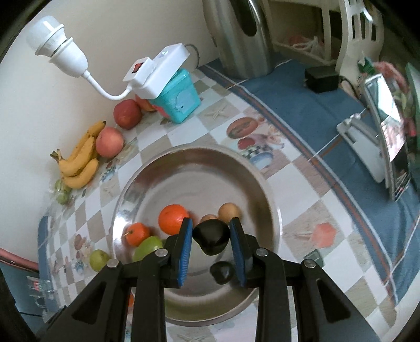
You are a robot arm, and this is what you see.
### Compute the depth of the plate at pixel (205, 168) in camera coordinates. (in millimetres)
approx. 222 millimetres

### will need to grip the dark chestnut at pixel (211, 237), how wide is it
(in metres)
approx. 0.027 metres

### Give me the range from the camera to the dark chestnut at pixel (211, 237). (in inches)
approx. 4.4 inches

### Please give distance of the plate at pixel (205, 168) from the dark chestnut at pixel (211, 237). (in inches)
approx. 4.9 inches

